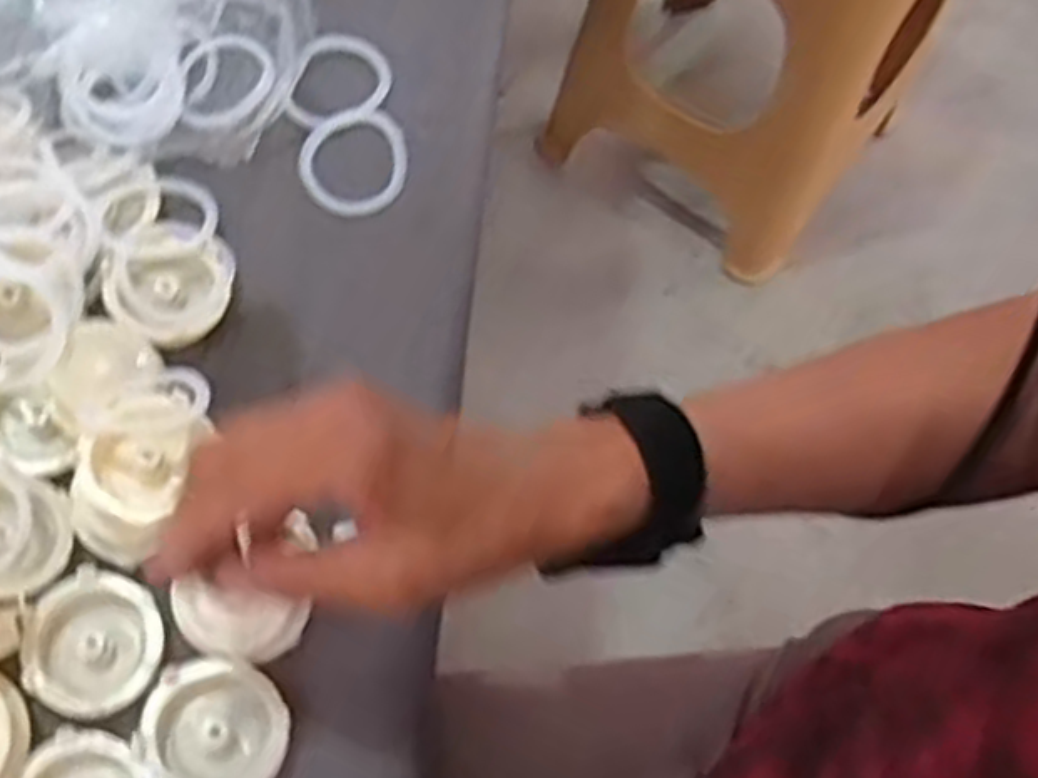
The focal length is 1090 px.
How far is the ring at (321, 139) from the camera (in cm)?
56.0
